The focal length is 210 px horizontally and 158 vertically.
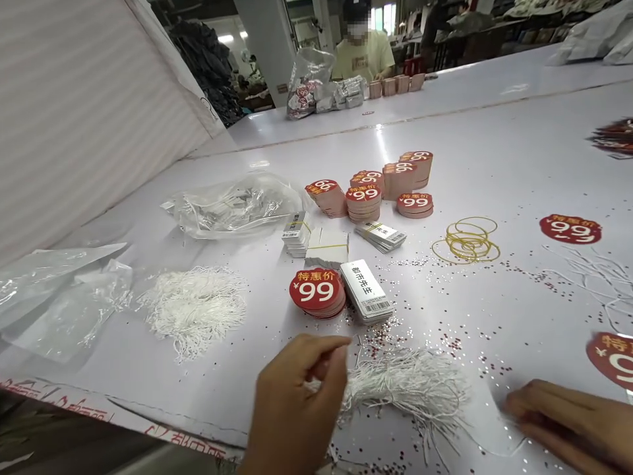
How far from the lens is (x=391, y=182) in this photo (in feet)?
1.45

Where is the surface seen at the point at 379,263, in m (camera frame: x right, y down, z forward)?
(0.109, 0.059, 0.358)

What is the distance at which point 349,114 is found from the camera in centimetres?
121.4

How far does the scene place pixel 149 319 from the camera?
338 mm

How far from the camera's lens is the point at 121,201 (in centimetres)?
91.0

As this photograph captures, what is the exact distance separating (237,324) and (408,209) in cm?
41.0

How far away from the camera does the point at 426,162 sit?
44.6cm

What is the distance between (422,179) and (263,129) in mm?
2904

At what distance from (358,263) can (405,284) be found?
9.6 centimetres

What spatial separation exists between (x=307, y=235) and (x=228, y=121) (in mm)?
2747

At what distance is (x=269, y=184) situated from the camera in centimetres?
46.1

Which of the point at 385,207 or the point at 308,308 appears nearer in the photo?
the point at 308,308

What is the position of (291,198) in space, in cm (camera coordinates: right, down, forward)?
(-6.2, -12.8, 51.0)

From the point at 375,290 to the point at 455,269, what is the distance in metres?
0.16

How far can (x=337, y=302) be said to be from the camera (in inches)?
10.20

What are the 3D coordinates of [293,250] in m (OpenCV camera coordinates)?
(-0.044, 0.034, 0.392)

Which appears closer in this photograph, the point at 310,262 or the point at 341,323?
the point at 341,323

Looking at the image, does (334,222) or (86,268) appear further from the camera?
(86,268)

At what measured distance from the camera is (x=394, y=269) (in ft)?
1.12

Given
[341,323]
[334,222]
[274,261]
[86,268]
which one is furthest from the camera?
[86,268]

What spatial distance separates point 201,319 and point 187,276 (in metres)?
0.11

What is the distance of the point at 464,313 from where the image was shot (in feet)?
0.90

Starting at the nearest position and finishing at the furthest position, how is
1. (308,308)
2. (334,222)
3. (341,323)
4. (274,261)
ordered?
(308,308)
(341,323)
(274,261)
(334,222)
